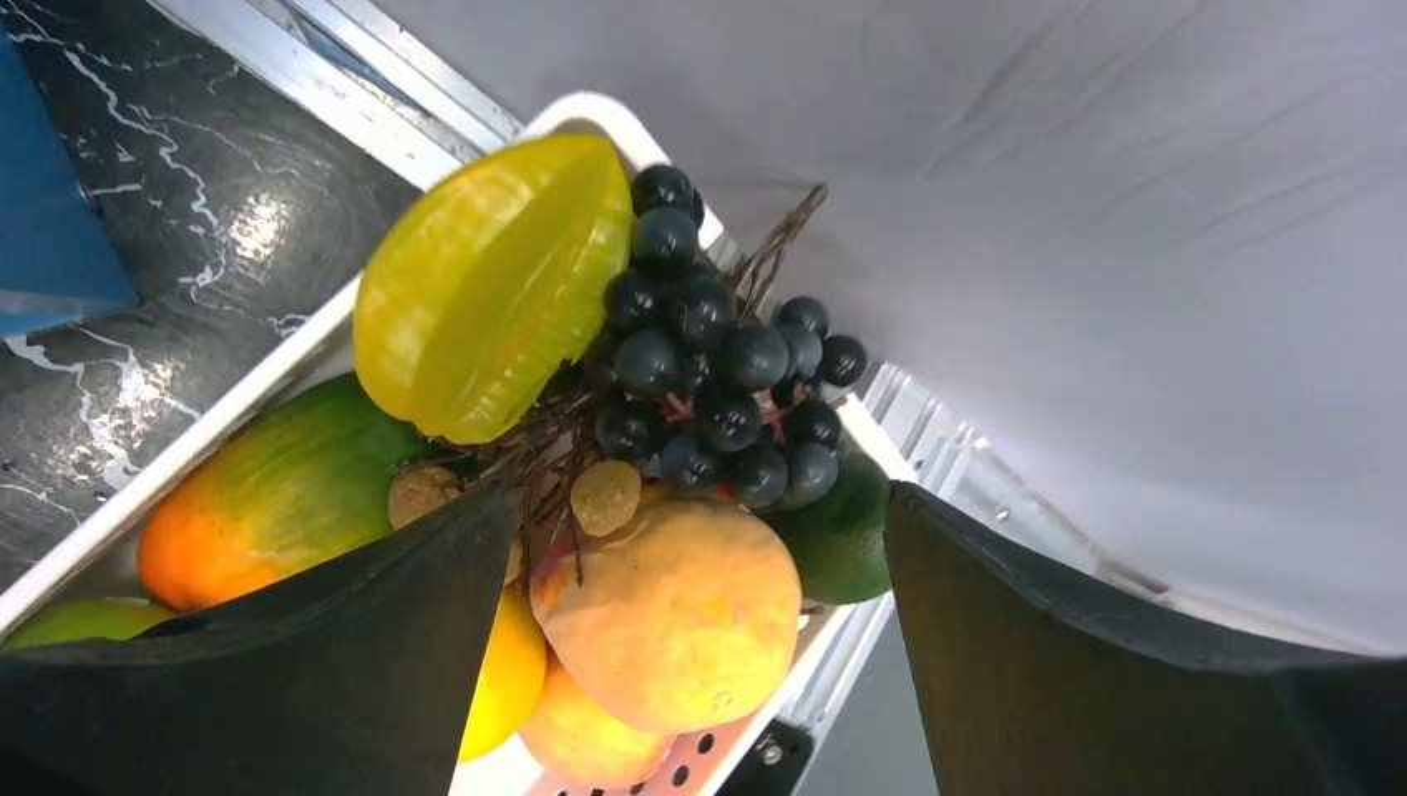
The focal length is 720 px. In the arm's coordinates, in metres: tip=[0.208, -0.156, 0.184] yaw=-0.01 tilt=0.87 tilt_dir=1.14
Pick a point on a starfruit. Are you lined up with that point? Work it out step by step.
Starfruit: at (500, 282)
Where the gripper would land if lowered vertically: (608, 456)
Offset right in the image ≈ -0.026 m
Offset up in the image ≈ 0.048 m
Image right, in the arm's axes = (cos(yaw), sin(yaw)) = (cos(-0.01), sin(-0.01)) = (1.000, -0.010)
Image up, in the arm's axes = (-sin(yaw), cos(yaw)) = (0.010, 1.000)
Move = offset right × image right + offset up × image up = -0.026 × (1.000, -0.010) + 0.048 × (0.010, 1.000) = (-0.026, 0.048) m
New position = tip + move = (0.208, -0.156) + (-0.026, 0.048) = (0.182, -0.108) m
Distance to move = √((-0.026)² + 0.048²) = 0.055 m
Lined up (within 0.02 m)? 0.055 ≥ 0.02, so no
